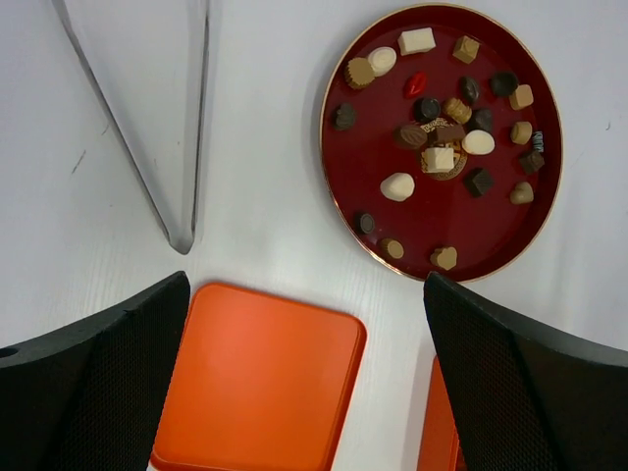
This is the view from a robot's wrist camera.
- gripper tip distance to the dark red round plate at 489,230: 37 cm
